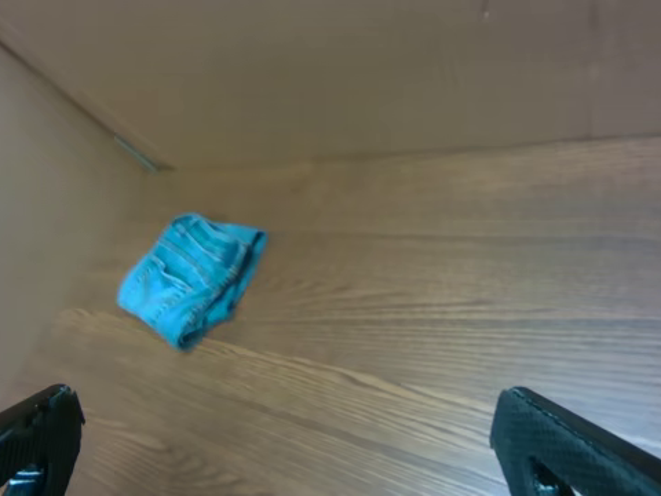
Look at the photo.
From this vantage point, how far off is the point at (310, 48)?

24.2 in

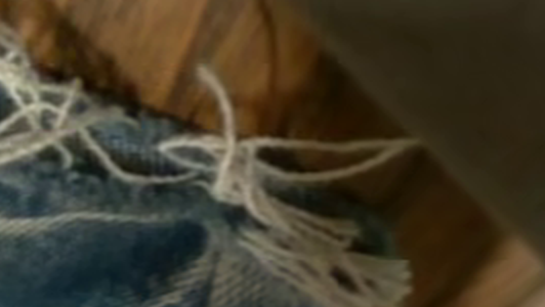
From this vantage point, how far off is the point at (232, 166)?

2.3 in

